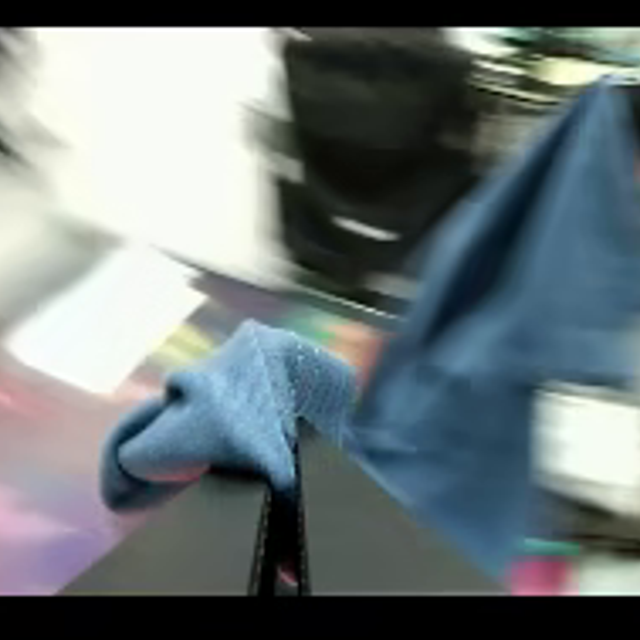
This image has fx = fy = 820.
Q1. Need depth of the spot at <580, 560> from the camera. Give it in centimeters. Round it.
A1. 90 centimeters.

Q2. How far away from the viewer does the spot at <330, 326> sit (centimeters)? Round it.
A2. 126 centimeters.

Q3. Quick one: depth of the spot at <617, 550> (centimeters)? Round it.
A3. 91 centimeters.

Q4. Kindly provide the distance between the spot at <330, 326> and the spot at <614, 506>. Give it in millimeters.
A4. 514 millimeters.

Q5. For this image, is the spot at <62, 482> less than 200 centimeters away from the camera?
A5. Yes.

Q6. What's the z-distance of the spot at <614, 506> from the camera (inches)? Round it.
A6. 35 inches.

